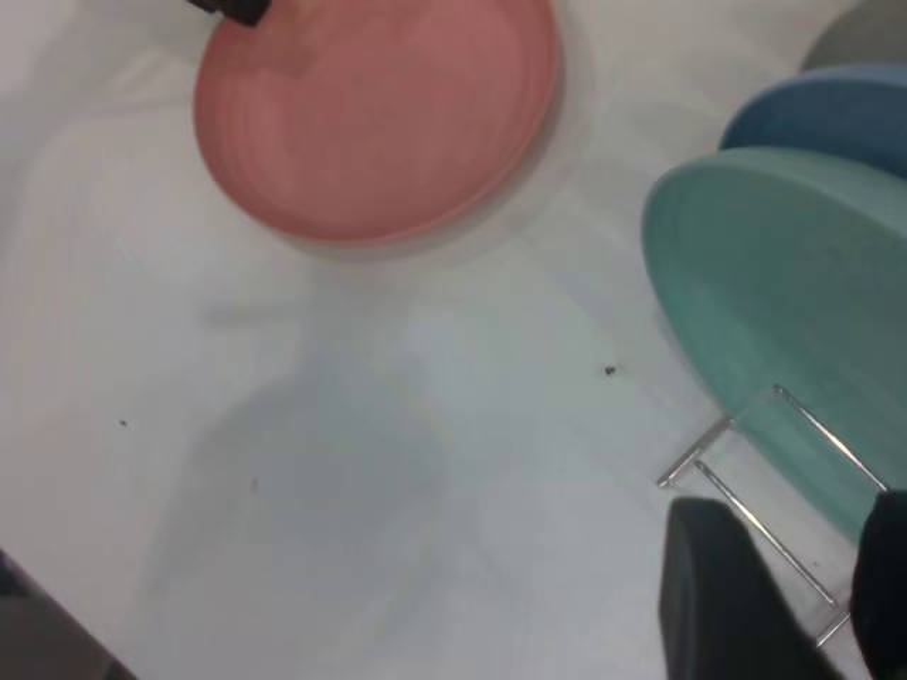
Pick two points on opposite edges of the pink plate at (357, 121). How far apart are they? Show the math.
Actual size ≈ 19.5 cm
Edge pixels: (196, 122), (542, 122)
Apparent size = 542 - 196 = 346 px
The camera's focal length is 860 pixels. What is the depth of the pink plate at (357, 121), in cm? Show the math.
Distance = focal length * actual size / apparent size = 860 * 19.5 / 346 = 48.5 cm
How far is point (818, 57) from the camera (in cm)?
42.4
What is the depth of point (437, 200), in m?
0.45
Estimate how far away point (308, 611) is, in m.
0.40
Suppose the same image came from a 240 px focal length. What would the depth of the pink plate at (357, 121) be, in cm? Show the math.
Distance = focal length * actual size / apparent size = 240 * 19.5 / 346 = 13.5 cm
